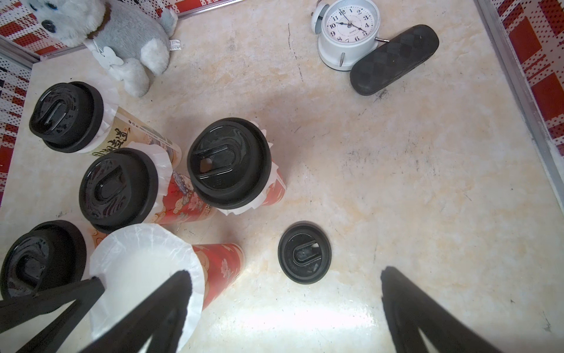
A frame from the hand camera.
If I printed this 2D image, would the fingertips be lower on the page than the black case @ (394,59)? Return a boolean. True.
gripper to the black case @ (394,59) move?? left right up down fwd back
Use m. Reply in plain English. Move the gripper 0.19 m to the right, 0.10 m up and 0.34 m forward.
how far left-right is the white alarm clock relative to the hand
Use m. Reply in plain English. Probably 0.11 m to the right.
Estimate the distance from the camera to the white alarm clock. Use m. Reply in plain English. 0.37 m, roughly.
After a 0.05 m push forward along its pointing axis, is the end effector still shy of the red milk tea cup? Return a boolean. true
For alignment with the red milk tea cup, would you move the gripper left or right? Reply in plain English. Easy: left.
